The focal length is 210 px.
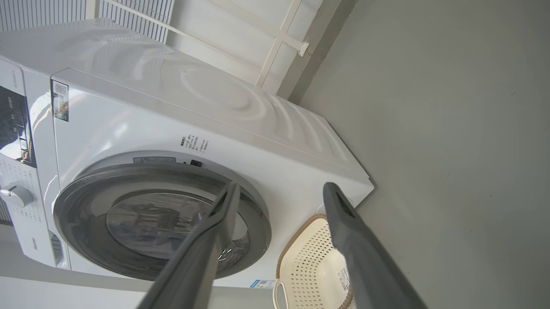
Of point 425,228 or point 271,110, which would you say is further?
point 271,110

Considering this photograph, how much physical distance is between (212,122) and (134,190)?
19.9 cm

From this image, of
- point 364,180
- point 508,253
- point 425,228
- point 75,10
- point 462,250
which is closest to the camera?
point 508,253

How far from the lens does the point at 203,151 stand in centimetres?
40.6

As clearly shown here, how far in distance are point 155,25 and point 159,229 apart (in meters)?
0.996

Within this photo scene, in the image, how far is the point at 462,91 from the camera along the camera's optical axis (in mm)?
425

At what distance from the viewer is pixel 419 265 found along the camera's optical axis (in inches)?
16.34

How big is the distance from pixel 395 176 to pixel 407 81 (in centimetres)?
26.3

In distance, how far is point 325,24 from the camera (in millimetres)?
1006

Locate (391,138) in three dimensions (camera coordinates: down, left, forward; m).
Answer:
(-0.044, -0.311, 0.561)

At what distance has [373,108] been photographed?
657 mm

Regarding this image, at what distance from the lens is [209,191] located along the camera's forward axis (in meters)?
0.408

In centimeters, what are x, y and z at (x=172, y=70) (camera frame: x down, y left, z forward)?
(-20.7, 24.9, 51.0)

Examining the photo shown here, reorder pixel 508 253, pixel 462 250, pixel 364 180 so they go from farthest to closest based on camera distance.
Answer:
pixel 364 180, pixel 462 250, pixel 508 253

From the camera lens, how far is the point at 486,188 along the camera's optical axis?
1.141 ft

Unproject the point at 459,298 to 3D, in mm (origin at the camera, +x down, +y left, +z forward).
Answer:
(241, -311, 340)

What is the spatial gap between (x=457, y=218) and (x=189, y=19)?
49.49 inches

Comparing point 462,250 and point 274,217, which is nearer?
point 462,250

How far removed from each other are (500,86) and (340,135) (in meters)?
0.439

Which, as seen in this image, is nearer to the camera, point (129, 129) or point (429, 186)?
point (129, 129)

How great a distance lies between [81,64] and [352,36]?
920 mm

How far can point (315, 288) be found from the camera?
2.029ft

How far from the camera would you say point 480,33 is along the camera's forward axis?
0.415 m
